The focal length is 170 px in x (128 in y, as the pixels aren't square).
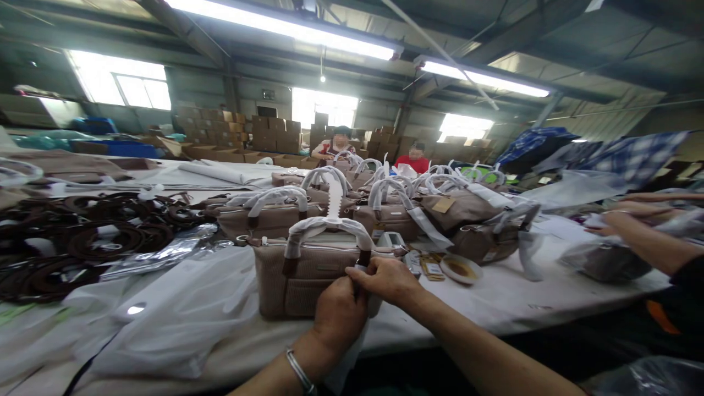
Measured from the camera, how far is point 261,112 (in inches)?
221.08

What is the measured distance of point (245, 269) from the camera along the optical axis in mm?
448

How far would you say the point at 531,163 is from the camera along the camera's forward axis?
168.4cm

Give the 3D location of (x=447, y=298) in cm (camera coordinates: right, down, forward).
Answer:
(26.9, 36.1, 46.2)

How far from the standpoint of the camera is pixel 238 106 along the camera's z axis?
5632 mm

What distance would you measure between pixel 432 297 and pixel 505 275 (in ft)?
1.733

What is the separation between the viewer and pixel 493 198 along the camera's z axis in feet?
1.931

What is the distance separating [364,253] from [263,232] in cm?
33.3

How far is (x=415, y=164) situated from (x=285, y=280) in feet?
7.393

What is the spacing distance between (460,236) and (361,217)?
360 mm

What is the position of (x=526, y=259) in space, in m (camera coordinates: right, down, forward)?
(0.610, 0.277, 0.585)

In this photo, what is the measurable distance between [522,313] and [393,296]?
0.476 m

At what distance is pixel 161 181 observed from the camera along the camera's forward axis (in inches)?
37.67

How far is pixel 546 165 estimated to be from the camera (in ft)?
4.593

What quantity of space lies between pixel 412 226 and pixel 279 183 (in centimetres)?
76.2

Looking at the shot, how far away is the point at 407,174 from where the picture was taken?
159.3 cm

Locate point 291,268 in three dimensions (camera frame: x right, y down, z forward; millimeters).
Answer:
(-113, 183, 334)

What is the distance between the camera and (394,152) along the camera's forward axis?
6.051m
